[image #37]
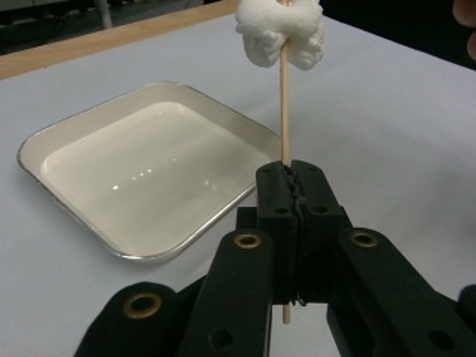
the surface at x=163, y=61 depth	371 mm
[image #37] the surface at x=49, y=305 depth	176 mm
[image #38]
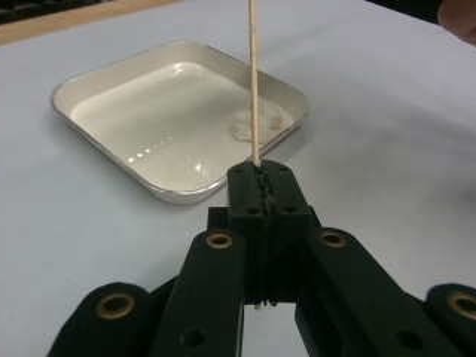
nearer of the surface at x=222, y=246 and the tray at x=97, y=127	the surface at x=222, y=246
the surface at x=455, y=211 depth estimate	216 mm
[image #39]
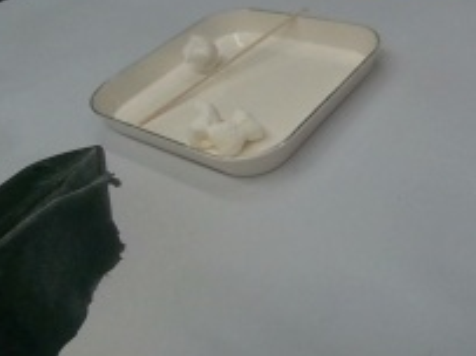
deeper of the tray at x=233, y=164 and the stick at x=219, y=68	the stick
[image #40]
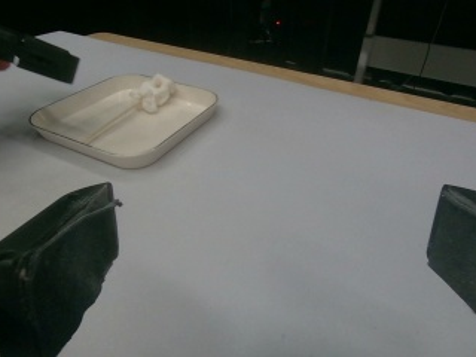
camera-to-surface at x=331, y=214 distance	238 mm
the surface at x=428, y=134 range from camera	331 mm
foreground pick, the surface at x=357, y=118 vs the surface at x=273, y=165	the surface at x=273, y=165
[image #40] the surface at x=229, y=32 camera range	1555 mm
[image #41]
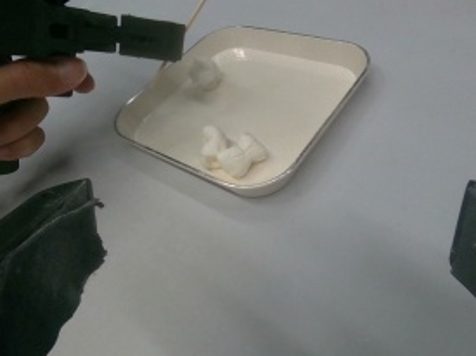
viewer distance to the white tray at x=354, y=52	270 mm
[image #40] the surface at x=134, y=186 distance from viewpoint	262 mm
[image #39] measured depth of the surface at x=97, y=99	336 mm
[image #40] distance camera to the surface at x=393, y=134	330 mm
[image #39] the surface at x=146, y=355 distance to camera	208 mm
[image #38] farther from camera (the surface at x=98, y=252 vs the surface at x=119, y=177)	the surface at x=119, y=177
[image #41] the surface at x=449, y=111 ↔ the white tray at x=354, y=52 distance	78 mm
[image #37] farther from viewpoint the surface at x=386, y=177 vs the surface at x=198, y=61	the surface at x=198, y=61
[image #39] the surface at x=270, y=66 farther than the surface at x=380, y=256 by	136 mm
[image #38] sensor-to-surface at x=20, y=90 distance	257 mm
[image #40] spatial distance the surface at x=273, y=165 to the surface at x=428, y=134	176 mm
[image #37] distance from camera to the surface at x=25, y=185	234 mm
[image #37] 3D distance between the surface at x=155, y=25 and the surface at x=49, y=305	423 mm
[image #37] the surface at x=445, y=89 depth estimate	371 mm
